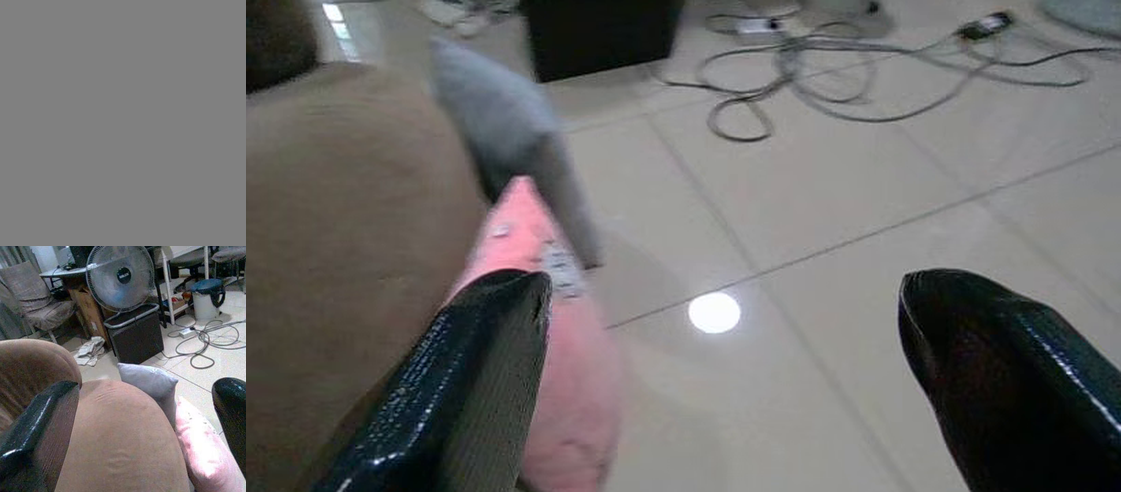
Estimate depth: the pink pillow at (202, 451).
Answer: Estimated at 48.0 cm.
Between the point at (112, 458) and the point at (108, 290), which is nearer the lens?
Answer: The point at (112, 458) is nearer the lens.
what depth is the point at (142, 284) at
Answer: About 139.7 cm from the camera.
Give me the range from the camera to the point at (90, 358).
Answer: It's 176.3 cm away.
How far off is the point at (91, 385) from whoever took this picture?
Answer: 83.9 cm, roughly.
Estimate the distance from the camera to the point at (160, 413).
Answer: 63.5 cm.
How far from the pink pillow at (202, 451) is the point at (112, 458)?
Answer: roughly 21.5 cm
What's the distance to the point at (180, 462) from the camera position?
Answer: Roughly 49.5 cm from the viewpoint.
